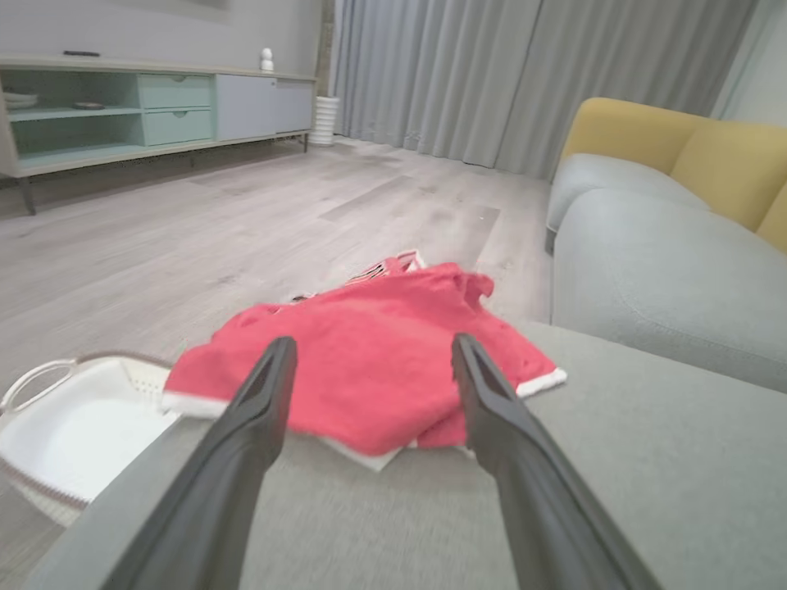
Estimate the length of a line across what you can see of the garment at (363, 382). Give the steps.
Actual span ≈ 13.4 cm
Opposite edges: (347, 283), (375, 455)
Span in pixels = √((375 − 347)² + (455 − 283)²) = 174 px
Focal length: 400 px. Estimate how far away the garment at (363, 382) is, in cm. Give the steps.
Distance = focal length × actual span ÷ span in pixels = 400 × 13.4 ÷ 174 = 30.8 cm
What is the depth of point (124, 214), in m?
1.539
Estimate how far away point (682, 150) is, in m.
2.299
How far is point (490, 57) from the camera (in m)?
3.270
